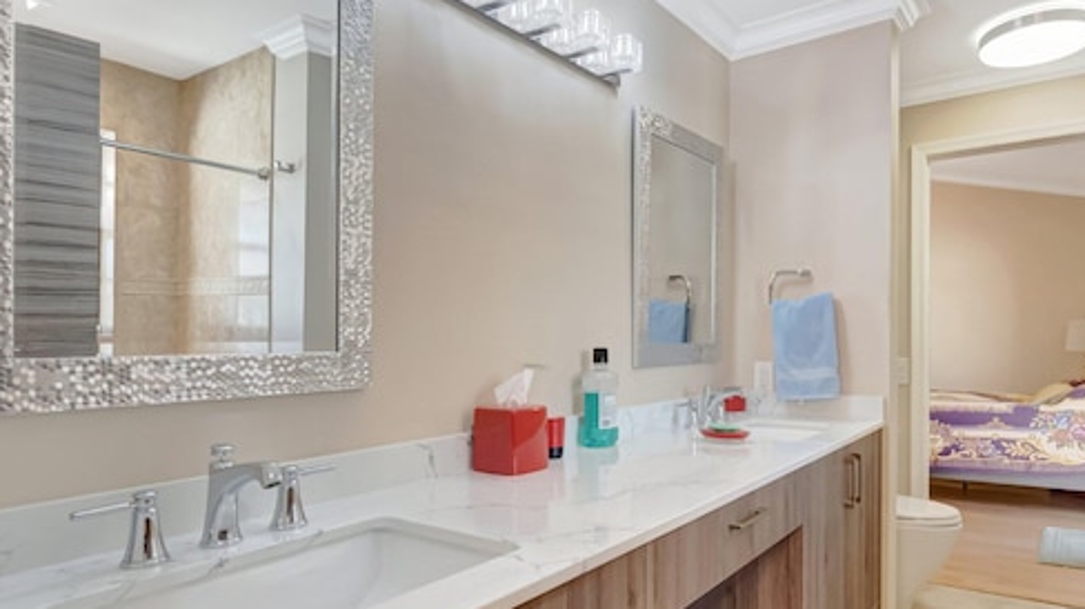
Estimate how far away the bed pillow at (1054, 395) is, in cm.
484.0
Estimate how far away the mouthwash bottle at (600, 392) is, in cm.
186.1
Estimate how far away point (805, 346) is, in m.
2.50
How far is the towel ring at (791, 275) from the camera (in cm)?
258.8
